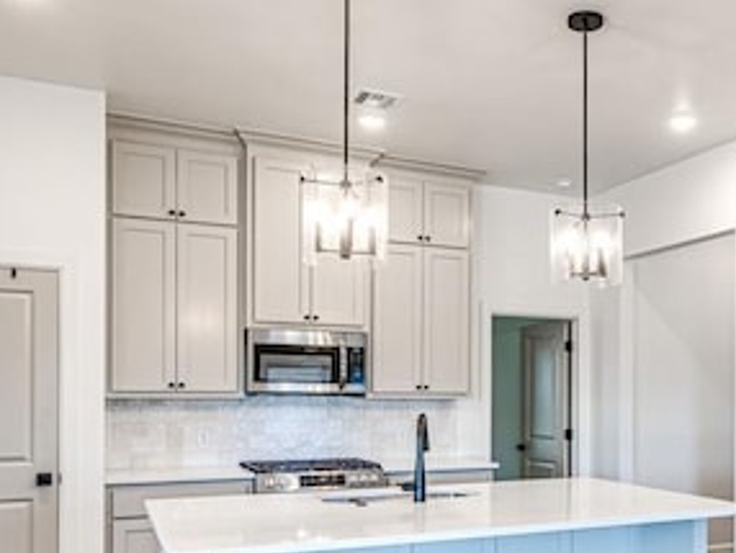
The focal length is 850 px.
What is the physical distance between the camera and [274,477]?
490cm

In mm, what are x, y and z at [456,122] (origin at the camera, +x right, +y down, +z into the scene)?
(530, -864, 5038)

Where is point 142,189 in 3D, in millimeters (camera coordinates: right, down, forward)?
(-1249, -466, 5373)

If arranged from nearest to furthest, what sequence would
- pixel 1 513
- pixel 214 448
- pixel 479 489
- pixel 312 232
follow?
pixel 312 232, pixel 479 489, pixel 1 513, pixel 214 448

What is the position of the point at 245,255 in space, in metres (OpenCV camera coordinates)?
(-0.70, -0.10, 5.44)

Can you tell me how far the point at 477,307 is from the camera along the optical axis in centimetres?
615

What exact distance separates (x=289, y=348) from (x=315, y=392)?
31cm

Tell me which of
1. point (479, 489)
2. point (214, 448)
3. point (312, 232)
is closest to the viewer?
point (312, 232)

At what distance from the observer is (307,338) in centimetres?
549

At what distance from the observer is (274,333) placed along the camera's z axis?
542 cm

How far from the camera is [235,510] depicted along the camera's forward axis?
3.31 meters

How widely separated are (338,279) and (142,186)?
122cm

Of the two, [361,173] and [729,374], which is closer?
[361,173]

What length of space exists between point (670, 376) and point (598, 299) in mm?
830

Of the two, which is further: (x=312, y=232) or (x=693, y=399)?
(x=693, y=399)

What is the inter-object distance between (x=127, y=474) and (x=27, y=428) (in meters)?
0.61

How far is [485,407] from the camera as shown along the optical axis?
6132mm

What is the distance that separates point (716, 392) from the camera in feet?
21.0

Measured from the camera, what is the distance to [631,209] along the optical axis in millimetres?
6090

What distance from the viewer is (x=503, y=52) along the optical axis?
4024 millimetres

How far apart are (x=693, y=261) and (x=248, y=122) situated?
3298 mm

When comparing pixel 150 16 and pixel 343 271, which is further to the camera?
pixel 343 271

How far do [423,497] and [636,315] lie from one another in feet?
11.0
